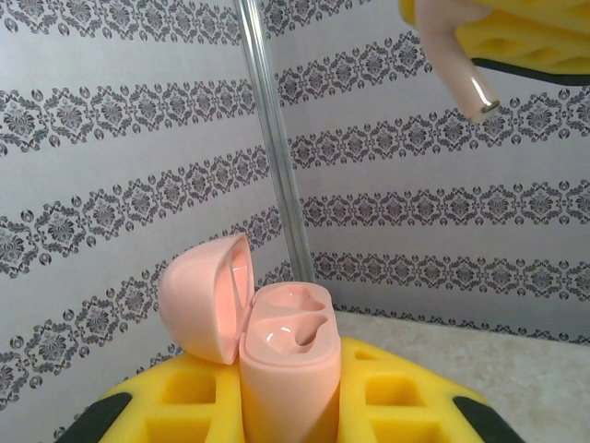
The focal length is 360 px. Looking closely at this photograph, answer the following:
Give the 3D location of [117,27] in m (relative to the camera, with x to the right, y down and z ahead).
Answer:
(-0.248, -0.286, 0.520)

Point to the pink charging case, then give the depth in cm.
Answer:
(288,355), 6.6 cm

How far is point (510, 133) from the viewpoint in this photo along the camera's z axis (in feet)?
1.83

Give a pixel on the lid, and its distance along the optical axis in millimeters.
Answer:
(205, 297), 66 millimeters

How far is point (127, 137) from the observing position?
0.53 m

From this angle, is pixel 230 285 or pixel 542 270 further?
pixel 542 270

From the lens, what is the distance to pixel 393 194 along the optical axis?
2.290 ft

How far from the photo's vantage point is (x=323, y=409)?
6.5 cm

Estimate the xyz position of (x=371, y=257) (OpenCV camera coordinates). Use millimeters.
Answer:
(175, 71, 773)

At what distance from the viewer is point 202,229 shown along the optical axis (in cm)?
64.5

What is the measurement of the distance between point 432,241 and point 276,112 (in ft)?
1.35

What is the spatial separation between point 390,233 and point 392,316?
0.631 feet

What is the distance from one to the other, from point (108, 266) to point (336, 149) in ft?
1.53

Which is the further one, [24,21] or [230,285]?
[24,21]

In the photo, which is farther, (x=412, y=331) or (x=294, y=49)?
(x=294, y=49)

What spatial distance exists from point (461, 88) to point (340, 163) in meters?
0.68

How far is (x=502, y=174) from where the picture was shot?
583 millimetres

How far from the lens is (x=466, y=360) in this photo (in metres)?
0.56

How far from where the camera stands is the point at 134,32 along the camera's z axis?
0.54 meters
